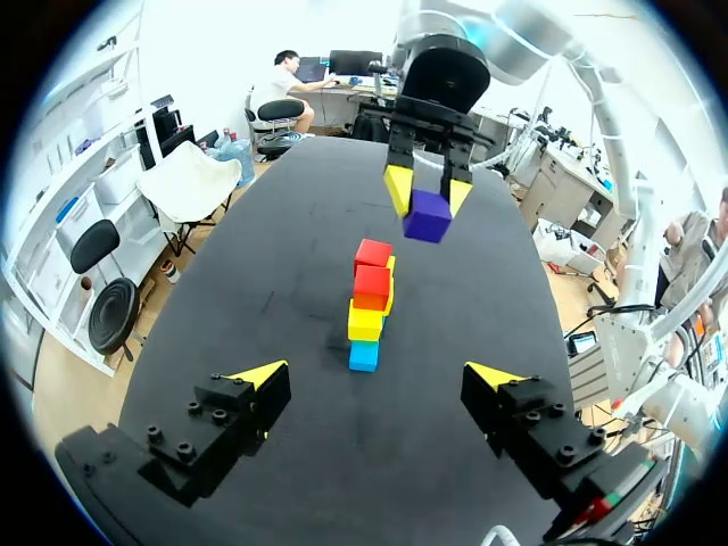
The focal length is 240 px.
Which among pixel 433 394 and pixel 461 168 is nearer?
pixel 461 168

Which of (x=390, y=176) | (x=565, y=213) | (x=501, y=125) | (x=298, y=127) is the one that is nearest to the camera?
(x=390, y=176)

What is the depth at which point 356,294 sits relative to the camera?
0.681 ft

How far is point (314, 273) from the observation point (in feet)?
1.160

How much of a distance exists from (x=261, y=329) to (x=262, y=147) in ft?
4.345

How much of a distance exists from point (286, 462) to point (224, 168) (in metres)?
1.500

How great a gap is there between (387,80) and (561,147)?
1.998 meters

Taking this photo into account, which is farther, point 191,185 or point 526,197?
point 526,197

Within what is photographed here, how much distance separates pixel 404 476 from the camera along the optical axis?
198mm

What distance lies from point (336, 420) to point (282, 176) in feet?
1.733

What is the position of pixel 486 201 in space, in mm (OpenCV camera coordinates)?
(290, -199, 554)

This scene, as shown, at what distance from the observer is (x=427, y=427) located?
0.779 ft

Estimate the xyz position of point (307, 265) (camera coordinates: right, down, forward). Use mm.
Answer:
(-104, -20, 361)

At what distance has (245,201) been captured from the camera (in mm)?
446

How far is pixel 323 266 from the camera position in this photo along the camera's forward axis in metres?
0.364

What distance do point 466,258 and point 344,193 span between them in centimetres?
28.6

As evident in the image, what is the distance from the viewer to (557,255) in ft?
5.079

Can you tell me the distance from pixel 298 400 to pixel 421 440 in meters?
0.149

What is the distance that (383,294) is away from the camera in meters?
0.205

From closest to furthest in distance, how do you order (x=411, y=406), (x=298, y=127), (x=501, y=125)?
(x=411, y=406)
(x=298, y=127)
(x=501, y=125)

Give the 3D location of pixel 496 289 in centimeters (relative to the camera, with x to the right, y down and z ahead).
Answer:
(21.0, 1.9, 37.7)

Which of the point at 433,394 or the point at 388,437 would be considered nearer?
the point at 388,437

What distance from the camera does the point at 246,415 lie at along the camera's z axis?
61 millimetres
